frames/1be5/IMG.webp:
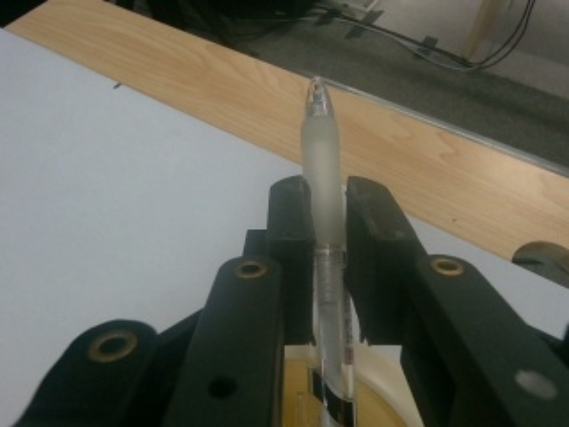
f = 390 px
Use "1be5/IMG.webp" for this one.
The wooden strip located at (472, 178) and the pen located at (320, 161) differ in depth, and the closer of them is the pen.
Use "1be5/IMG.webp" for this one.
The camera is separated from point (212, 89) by 34 centimeters.
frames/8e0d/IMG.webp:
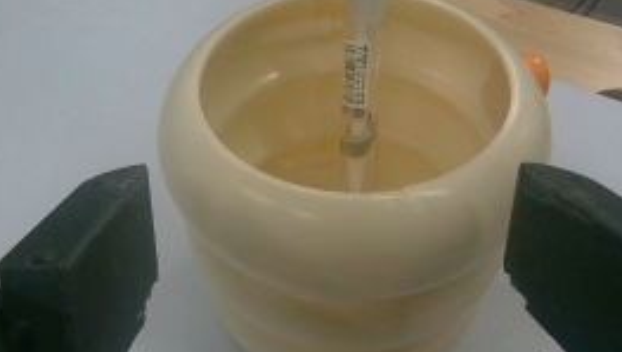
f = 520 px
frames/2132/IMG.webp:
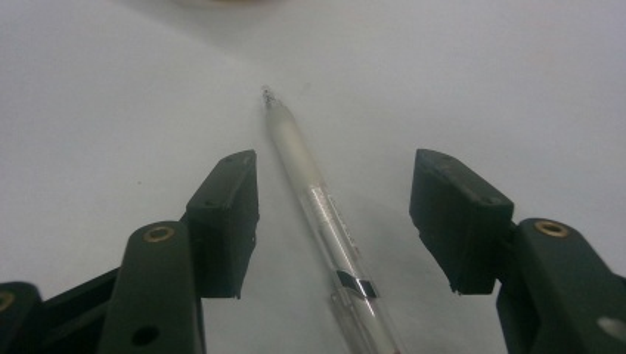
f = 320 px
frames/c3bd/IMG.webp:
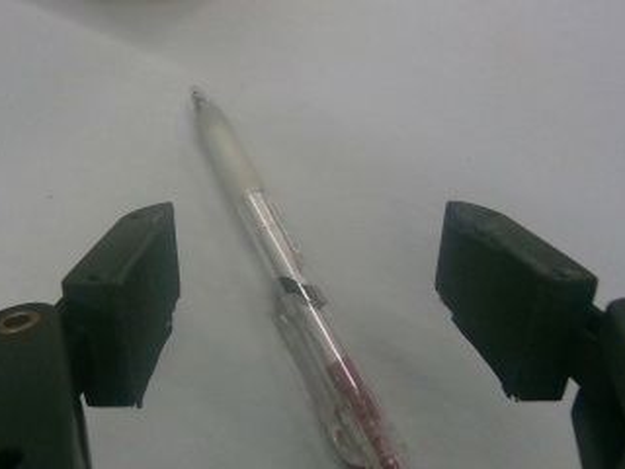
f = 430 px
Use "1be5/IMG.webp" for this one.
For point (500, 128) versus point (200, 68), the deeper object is point (500, 128).
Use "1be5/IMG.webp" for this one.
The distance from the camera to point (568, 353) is 6 centimeters.
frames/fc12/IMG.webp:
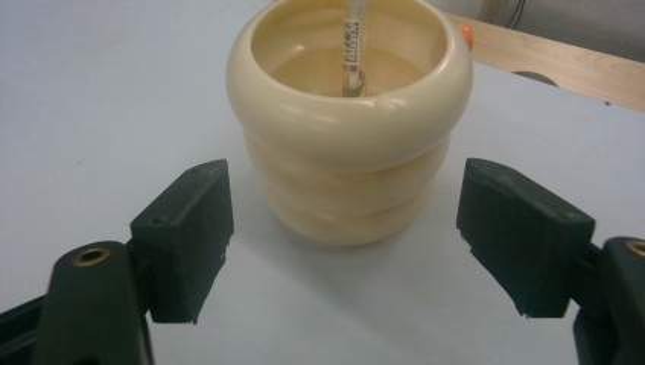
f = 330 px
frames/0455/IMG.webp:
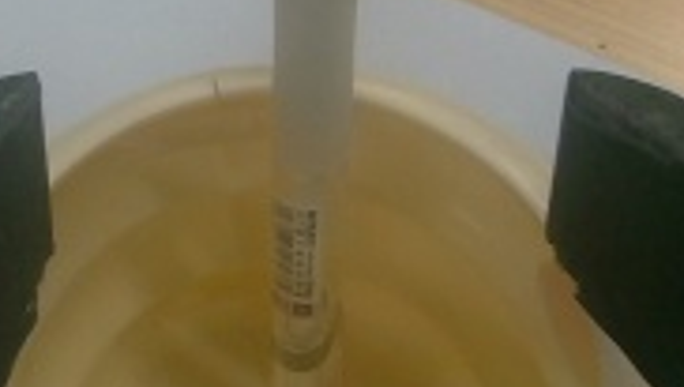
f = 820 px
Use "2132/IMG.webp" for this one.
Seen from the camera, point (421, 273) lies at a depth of 12 centimeters.
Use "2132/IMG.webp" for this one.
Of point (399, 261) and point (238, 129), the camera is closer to point (399, 261).
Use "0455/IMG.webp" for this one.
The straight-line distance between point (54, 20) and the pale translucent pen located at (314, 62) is 18 centimeters.
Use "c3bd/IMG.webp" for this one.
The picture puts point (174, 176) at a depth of 15 centimeters.
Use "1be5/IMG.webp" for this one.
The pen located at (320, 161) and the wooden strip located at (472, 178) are 22 centimeters apart.
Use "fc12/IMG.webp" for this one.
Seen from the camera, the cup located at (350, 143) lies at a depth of 11 centimeters.
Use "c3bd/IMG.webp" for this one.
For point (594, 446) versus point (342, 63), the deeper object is point (342, 63).
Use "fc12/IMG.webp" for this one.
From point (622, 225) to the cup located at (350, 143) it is 19 centimeters.
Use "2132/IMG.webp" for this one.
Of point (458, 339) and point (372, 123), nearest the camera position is point (458, 339).
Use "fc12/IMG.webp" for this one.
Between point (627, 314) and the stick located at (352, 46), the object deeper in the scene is the stick located at (352, 46).
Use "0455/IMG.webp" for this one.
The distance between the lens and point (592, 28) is 29 centimeters.
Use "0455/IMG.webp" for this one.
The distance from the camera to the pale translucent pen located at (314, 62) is 11 centimeters.
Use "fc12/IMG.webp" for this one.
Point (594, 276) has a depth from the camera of 7 centimeters.
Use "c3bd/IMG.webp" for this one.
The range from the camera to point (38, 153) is 15 centimeters.
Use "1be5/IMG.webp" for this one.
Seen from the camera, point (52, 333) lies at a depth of 22 centimeters.
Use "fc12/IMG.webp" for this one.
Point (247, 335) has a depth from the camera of 16 centimeters.
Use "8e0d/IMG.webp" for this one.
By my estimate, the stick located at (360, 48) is 15 centimeters from the camera.
